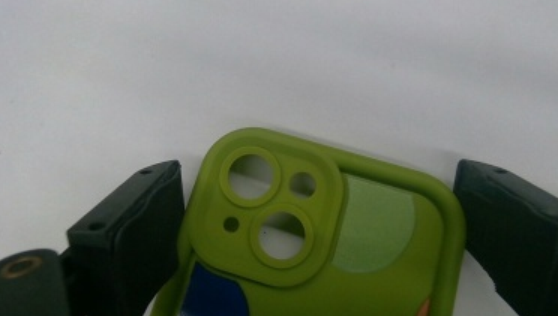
**Question:** Which is closer to where the photo was taken from, the surface at (360, 74) or the surface at (330, 229)?
(A) the surface at (360, 74)
(B) the surface at (330, 229)
**Answer:** B

**Question:** I'd like to know the distance between the case at pixel (389, 229) and the surface at (360, 74).
(A) 0.027 metres
(B) 0.054 metres
(C) 0.038 metres
**Answer:** B

**Question:** How far into the scene is the surface at (138, 50), counting from the camera?
(A) 0.114 metres
(B) 0.060 metres
**Answer:** A

